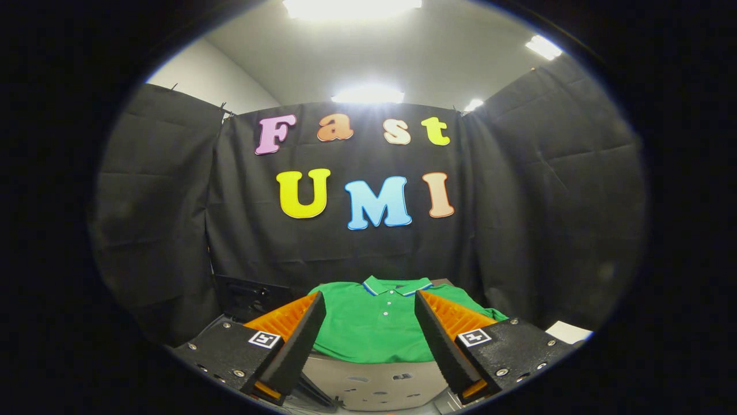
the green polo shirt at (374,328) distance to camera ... 27.7 cm
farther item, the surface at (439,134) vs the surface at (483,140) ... the surface at (439,134)
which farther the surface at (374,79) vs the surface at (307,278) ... the surface at (374,79)
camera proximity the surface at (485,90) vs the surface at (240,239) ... the surface at (240,239)
